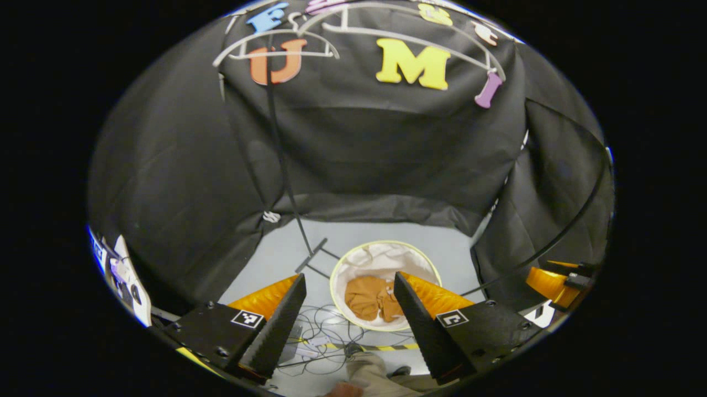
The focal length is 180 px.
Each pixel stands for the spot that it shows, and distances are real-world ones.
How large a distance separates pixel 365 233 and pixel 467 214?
2.382ft

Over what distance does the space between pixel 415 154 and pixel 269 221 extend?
1011 millimetres

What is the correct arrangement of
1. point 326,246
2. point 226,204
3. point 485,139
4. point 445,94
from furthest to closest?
point 326,246
point 226,204
point 485,139
point 445,94

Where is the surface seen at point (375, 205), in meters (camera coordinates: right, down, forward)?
(0.134, 0.032, 1.055)

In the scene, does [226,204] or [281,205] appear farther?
[281,205]

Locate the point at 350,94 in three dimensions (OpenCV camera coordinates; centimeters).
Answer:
(-1.1, -49.6, 59.5)

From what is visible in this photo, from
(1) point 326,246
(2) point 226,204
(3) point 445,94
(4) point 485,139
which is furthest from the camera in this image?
(1) point 326,246

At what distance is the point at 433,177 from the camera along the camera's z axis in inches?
33.69

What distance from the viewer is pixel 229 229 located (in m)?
0.833

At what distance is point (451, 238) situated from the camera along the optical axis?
1.048m

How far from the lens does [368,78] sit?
1.775 ft

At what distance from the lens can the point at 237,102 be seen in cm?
58.5

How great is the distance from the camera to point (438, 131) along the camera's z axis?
2.181 feet

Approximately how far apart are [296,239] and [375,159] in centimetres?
73.0

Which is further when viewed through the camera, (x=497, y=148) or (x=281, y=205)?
(x=281, y=205)

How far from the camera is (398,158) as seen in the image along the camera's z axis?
795mm

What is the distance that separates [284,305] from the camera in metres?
0.103

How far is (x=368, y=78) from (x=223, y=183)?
88.1cm

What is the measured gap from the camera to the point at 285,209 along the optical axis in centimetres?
107.6

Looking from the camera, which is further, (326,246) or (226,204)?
(326,246)

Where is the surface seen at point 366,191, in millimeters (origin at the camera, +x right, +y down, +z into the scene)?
(75, -63, 985)

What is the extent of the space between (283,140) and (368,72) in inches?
20.84

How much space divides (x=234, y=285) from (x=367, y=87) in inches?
53.90
